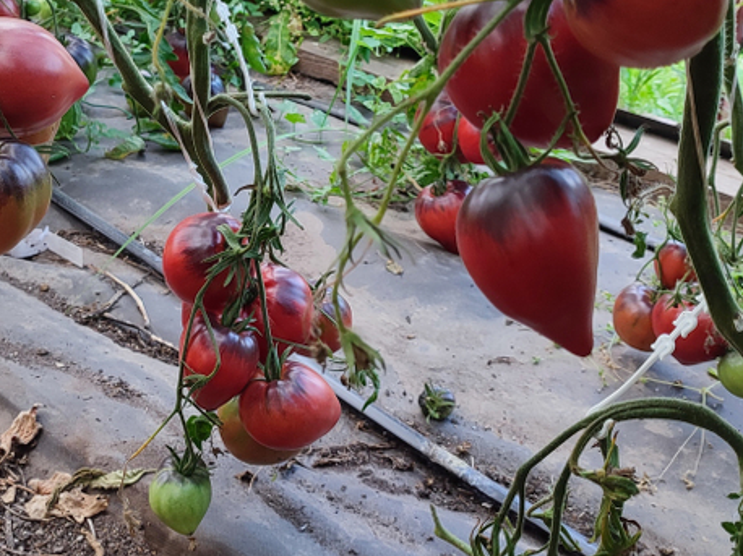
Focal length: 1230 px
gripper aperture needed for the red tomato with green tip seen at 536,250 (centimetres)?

6.0

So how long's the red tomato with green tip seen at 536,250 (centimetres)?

8.5

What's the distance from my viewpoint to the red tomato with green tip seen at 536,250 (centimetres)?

53.8

